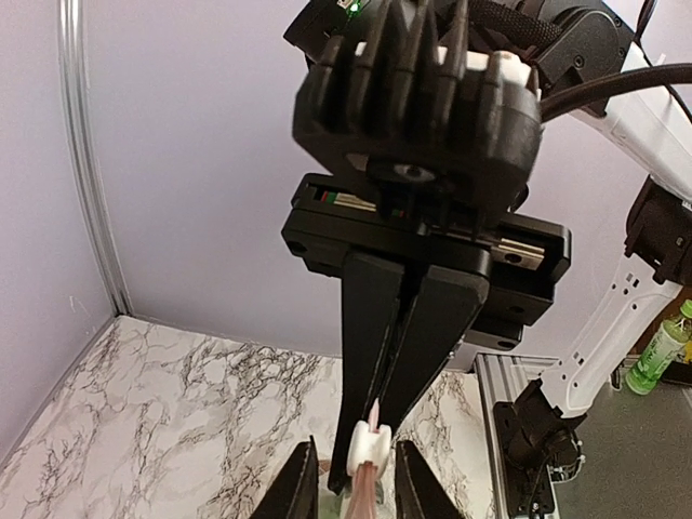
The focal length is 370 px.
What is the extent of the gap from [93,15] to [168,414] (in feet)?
2.101

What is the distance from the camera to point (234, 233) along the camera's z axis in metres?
0.558

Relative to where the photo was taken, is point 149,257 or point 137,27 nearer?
point 137,27

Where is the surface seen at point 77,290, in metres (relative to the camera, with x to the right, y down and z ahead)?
(-0.507, 0.044, 0.540)

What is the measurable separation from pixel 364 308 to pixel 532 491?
47.2 cm

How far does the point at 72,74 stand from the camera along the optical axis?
16.36 inches

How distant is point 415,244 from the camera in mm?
113

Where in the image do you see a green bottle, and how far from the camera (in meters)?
(660, 350), 0.490 meters

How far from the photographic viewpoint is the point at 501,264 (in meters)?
0.124

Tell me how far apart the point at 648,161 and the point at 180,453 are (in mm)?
602

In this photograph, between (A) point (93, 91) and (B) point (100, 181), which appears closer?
(A) point (93, 91)

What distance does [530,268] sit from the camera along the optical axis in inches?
4.69

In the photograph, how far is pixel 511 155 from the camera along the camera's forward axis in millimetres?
39

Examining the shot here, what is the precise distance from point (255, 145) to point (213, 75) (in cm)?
12.0

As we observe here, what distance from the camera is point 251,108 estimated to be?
45.4 centimetres

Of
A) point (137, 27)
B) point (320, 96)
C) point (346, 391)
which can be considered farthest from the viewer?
point (137, 27)

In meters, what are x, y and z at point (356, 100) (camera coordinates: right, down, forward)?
(0.000, -0.020, 0.041)

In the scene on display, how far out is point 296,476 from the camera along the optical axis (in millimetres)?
73
